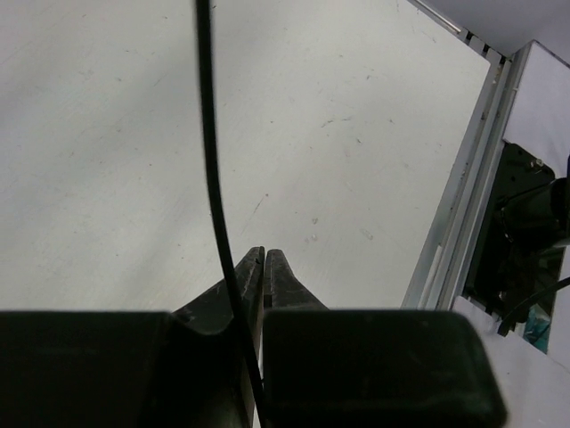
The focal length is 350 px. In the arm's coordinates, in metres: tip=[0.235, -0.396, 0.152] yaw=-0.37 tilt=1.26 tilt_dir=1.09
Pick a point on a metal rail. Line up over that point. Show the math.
Metal rail: at (464, 223)
Spot straight below the gripper: (219, 297)
Error right in the picture ≈ 0.253 m
Error up in the picture ≈ 0.086 m
Picture right, in the arm's axes = (cos(yaw), sin(yaw)) = (cos(-0.37), sin(-0.37)) = (0.932, -0.362)
Picture up, in the arm's axes = (-sin(yaw), cos(yaw)) = (0.362, 0.932)
Move = error right · picture right + error up · picture up = 0.253 · (0.932, -0.362) + 0.086 · (0.362, 0.932) = (0.267, -0.011) m
New position = tip + move = (0.235, -0.396) + (0.267, -0.011) = (0.502, -0.407) m
Distance to move = √(0.267² + (-0.011)²) = 0.267 m
Already lined up (within 0.02 m)? 0.267 ≥ 0.02, so no
